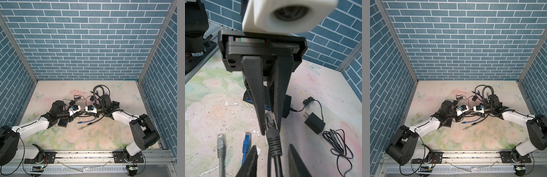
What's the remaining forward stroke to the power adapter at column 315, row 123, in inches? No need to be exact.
6 inches
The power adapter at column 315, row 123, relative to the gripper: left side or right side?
Right
